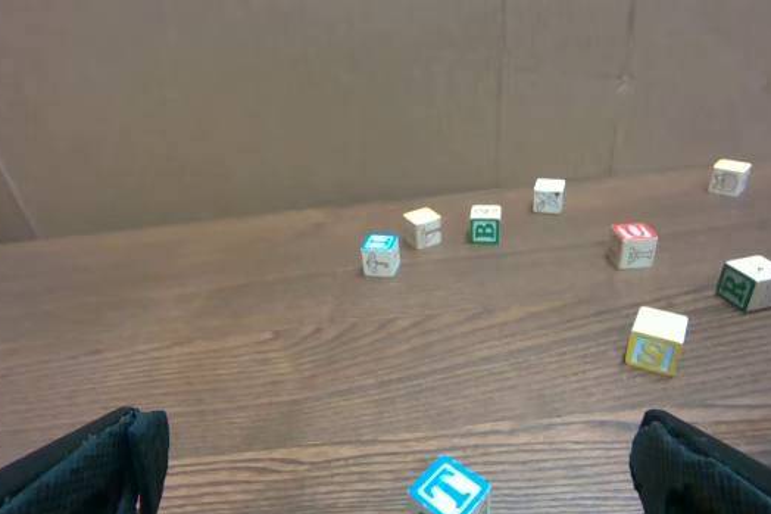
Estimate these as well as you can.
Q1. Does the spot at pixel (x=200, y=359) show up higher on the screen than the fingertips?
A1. yep

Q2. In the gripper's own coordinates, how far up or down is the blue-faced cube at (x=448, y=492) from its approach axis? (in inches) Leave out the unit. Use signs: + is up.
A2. -4.9

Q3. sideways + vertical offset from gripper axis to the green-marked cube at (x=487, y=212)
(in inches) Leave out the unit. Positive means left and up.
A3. (-4.3, -3.7)

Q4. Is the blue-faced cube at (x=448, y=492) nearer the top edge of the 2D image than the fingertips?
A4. nope

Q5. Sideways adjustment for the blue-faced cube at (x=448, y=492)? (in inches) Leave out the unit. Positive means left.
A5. -1.3

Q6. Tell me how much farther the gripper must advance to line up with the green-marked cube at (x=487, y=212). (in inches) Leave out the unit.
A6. 15.6

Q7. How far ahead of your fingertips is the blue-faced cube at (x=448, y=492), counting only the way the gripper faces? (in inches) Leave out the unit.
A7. 3.4

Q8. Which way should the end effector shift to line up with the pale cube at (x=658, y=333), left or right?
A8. right

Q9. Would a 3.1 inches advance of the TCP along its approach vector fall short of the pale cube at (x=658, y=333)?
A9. yep

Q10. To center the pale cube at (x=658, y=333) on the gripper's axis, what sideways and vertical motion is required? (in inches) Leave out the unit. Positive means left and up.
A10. (-7.2, -4.1)

